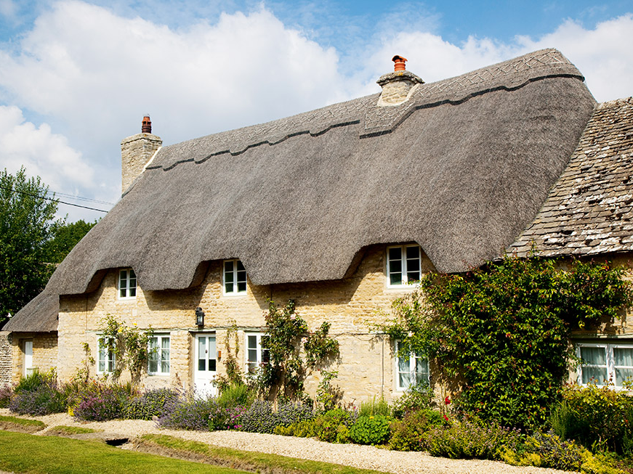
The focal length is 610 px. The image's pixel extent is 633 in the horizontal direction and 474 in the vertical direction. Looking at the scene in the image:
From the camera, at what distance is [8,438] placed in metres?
12.5

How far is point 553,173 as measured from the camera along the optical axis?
1171 centimetres

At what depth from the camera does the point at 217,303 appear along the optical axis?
15137 mm

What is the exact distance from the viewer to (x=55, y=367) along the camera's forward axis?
20.3m

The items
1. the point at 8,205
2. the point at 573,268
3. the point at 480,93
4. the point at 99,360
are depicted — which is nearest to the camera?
the point at 573,268

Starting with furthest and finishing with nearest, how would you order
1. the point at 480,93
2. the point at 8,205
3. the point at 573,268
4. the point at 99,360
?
the point at 8,205, the point at 99,360, the point at 480,93, the point at 573,268

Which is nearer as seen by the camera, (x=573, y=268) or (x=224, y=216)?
(x=573, y=268)

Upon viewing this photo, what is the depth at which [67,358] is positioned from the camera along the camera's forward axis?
61.9 ft

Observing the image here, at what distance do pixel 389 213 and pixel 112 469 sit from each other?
22.2 ft

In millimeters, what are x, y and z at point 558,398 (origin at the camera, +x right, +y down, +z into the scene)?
(3884, 2590, 9829)

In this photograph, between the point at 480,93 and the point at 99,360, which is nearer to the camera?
the point at 480,93

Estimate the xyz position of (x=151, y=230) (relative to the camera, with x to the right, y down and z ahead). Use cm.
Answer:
(-460, -18, 1709)

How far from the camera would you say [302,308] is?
13.5 m

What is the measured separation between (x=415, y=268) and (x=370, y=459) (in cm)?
397

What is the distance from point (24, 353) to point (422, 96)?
16289mm

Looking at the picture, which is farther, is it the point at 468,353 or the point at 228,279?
the point at 228,279

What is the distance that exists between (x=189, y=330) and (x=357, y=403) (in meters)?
5.25

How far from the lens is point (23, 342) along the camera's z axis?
855 inches

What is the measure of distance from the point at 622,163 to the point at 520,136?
6.44ft

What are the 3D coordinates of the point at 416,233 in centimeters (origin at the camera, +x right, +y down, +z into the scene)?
(187, -7, 1140)

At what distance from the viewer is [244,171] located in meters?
17.7

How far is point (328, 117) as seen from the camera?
17468 mm

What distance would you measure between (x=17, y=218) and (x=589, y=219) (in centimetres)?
2331
